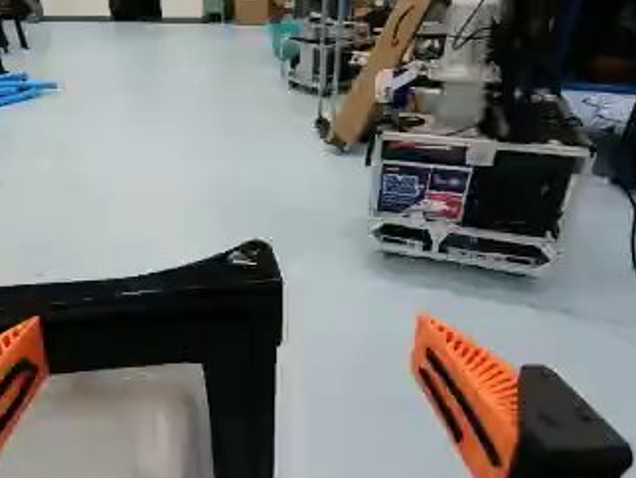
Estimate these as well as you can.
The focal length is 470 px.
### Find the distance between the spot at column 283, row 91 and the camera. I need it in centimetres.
Around 352.1 centimetres.

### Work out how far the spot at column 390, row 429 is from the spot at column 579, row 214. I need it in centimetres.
Around 139.3 centimetres.

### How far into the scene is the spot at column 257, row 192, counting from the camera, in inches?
Around 80.9 inches.

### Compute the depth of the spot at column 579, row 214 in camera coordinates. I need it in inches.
Around 81.0 inches.

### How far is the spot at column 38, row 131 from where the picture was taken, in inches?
Around 104.1 inches.

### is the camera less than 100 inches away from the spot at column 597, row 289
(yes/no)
Yes.

